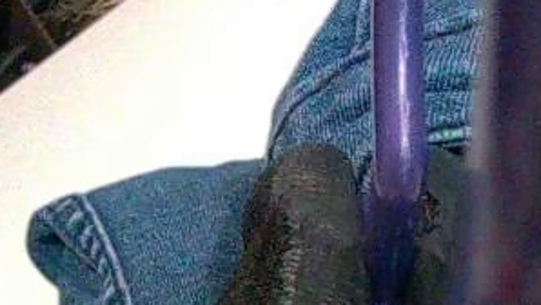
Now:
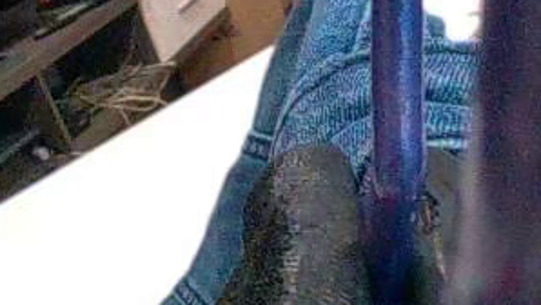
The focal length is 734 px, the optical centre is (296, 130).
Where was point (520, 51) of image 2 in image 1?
on the gripper
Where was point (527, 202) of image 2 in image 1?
on the gripper
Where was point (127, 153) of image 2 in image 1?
[95, 49]
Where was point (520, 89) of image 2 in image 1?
on the gripper
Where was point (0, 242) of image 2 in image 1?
out of view
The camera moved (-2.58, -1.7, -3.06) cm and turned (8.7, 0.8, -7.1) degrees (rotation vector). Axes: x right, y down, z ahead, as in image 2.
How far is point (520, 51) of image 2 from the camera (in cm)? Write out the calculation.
Match in image 1: it moves with the camera, so can't triangulate
Depth by eye ~ 6.2 cm
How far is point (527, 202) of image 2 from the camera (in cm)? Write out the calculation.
Match in image 1: it moves with the camera, so can't triangulate
Depth by eye ~ 6.5 cm
